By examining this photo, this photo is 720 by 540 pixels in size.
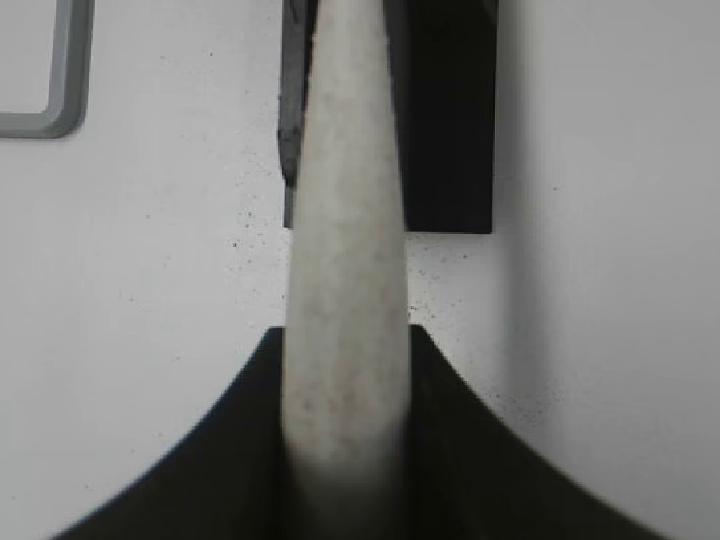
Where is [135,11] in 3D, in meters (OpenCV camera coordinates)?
(-0.091, -0.105, 0.261)

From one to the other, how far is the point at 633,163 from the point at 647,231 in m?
0.025

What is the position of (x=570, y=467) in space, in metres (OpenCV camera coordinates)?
(0.074, 0.069, 0.235)

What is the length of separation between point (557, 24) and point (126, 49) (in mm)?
169

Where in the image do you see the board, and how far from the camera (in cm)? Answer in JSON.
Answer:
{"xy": [7, 43], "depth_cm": 26.3}

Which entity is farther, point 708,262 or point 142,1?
point 142,1

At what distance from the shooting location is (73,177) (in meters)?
0.263

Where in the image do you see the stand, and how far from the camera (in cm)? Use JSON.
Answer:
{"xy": [452, 97], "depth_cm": 23.8}

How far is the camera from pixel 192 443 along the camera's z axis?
82 millimetres

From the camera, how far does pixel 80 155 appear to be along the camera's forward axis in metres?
0.263

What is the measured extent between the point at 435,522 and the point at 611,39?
0.211 metres

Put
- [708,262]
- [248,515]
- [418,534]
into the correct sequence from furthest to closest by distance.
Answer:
[708,262] > [418,534] > [248,515]

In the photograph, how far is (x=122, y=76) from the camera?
26.1 centimetres

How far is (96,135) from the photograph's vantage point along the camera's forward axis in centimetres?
26.2

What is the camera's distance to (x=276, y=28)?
25.3 centimetres

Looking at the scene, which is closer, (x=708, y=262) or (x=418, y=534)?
(x=418, y=534)

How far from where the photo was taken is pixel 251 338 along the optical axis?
25.2 cm

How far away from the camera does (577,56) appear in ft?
0.773

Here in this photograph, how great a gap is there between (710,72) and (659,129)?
26 millimetres
